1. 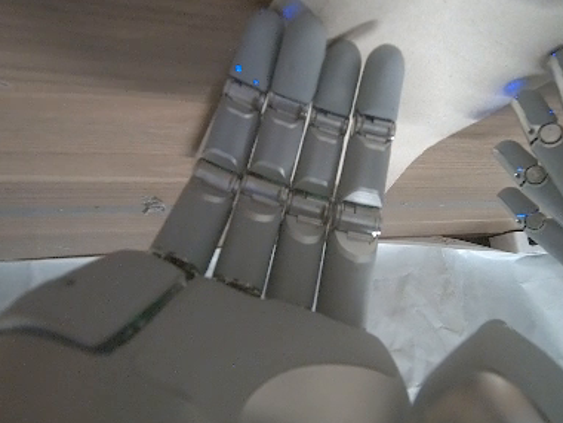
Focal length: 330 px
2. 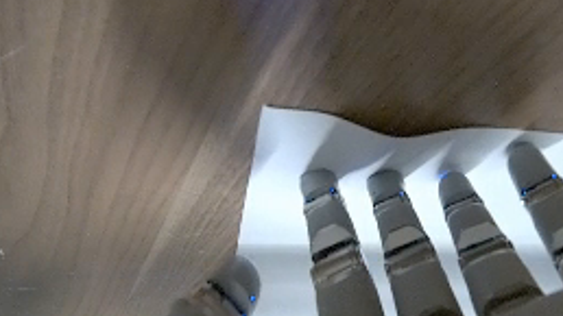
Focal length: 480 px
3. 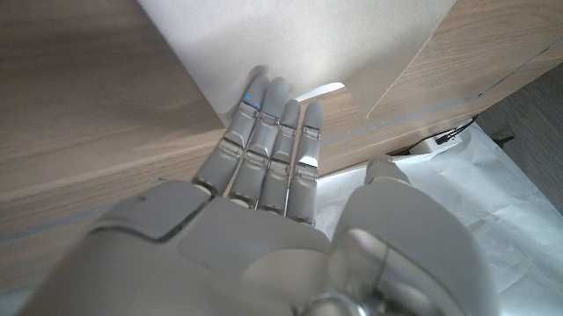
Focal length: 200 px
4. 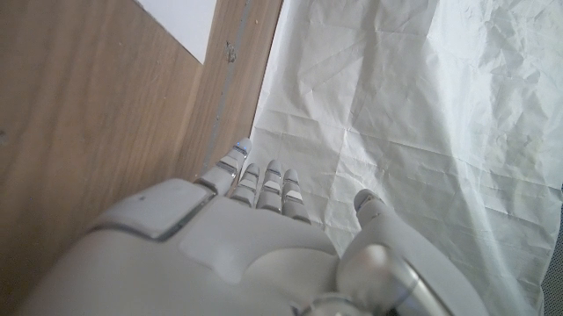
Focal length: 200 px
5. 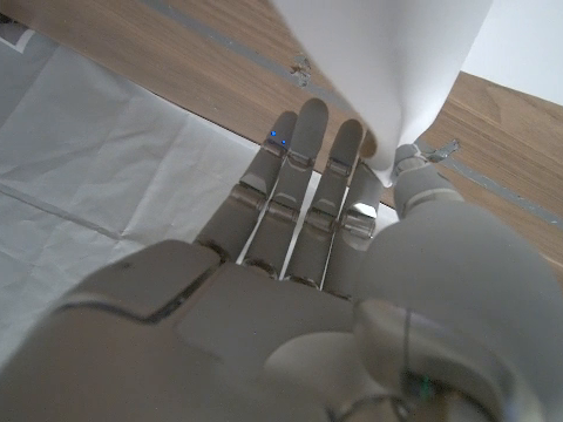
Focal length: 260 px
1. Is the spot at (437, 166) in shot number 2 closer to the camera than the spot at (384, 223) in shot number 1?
yes
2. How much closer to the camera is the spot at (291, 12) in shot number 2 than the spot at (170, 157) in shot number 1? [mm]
145
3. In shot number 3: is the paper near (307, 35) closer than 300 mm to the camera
yes
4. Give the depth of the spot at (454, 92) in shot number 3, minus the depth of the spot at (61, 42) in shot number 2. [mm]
244
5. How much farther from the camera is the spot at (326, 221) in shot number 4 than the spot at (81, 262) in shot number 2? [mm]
341
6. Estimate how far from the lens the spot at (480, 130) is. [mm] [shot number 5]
211
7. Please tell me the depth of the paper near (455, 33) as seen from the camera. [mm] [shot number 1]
131
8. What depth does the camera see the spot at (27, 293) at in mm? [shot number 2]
236
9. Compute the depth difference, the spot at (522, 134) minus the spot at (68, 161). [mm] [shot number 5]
-361
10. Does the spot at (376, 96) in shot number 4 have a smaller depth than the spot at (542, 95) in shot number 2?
no
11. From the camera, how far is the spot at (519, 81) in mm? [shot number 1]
157
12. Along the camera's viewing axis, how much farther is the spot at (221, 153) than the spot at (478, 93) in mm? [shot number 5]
379
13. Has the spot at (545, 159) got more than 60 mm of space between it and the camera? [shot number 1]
yes
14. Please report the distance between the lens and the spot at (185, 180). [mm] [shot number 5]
551
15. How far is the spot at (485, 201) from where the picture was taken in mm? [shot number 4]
530
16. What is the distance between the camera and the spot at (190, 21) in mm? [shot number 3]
94
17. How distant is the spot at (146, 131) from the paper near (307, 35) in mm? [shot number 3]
138
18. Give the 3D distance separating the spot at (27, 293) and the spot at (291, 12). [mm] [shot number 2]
203
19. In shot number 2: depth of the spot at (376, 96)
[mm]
109
